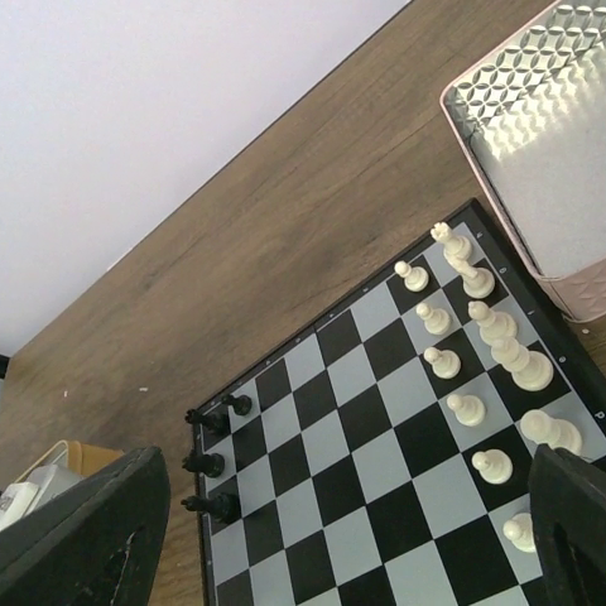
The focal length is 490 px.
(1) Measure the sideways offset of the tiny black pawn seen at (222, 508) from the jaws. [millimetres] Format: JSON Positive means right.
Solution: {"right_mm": -83}
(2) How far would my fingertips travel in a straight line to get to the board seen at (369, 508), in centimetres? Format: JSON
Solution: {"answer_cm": 19.5}
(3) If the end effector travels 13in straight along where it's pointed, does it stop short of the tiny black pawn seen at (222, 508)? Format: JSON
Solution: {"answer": false}
